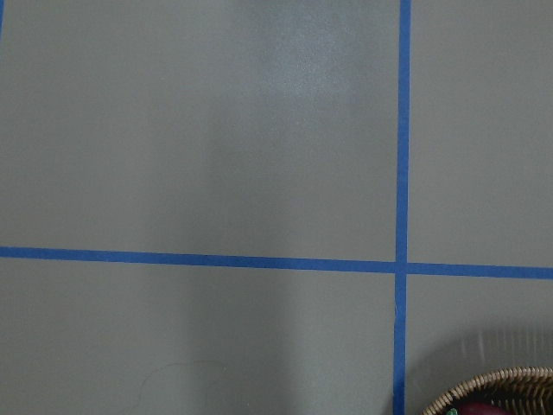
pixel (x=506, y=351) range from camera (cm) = 34.4
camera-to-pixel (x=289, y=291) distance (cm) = 35.9
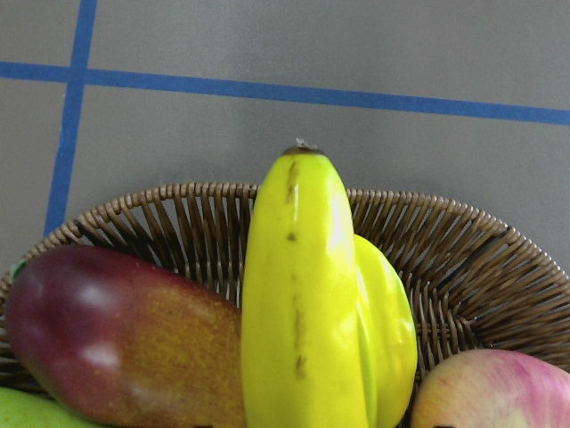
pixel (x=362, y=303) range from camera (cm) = 14.8
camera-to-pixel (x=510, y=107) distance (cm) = 26.7
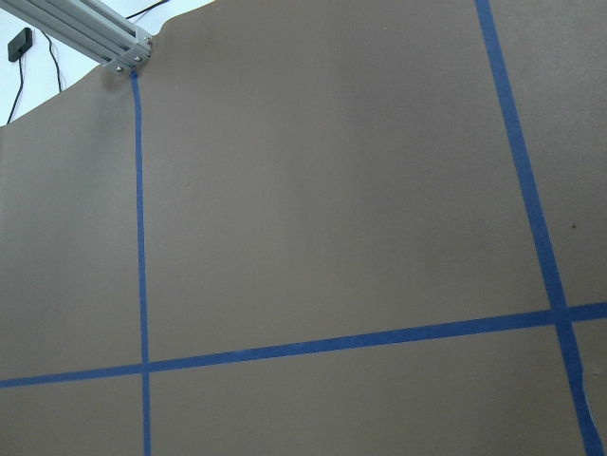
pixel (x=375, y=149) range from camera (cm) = 38.0
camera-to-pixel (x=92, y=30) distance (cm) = 49.3
